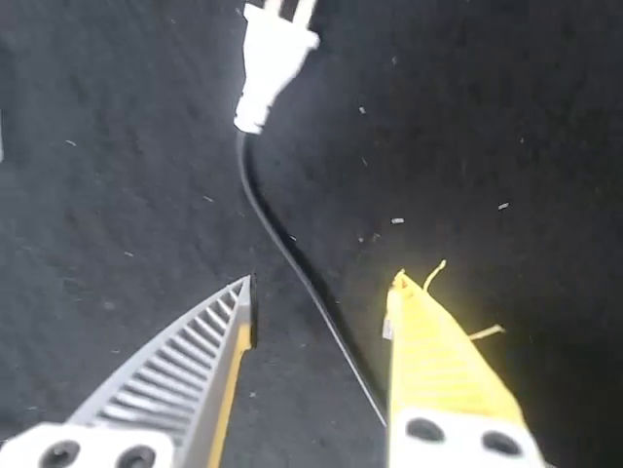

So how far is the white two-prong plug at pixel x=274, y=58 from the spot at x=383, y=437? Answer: Approximately 15.2 centimeters.
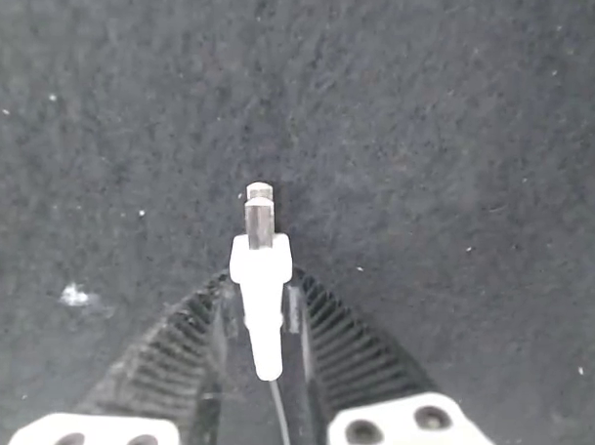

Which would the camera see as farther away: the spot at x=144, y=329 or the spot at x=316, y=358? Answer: The spot at x=144, y=329.
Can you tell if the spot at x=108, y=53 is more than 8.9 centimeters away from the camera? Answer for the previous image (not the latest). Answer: Yep.
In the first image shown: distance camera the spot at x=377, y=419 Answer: Approximately 17.5 centimeters.
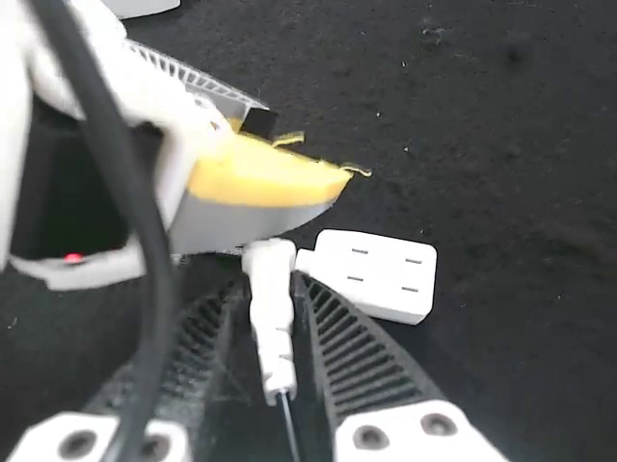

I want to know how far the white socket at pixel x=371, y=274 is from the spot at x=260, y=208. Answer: Approximately 8.5 centimeters.
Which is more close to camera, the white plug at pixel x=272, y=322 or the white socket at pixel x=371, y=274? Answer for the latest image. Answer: The white plug.
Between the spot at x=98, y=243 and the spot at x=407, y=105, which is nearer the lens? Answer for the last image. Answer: The spot at x=98, y=243.
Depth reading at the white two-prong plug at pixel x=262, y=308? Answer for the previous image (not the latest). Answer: Approximately 11.3 centimeters.
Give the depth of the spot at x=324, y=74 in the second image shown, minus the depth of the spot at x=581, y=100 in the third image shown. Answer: -13.8 centimeters.
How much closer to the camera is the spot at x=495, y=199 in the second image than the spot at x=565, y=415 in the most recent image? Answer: 5.1 centimeters.
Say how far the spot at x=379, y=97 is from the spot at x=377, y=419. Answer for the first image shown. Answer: Approximately 12.4 centimeters.
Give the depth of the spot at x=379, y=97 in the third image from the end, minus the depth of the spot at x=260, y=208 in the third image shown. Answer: 6.3 centimeters.
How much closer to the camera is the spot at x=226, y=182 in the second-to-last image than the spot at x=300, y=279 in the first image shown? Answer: 6.3 centimeters.
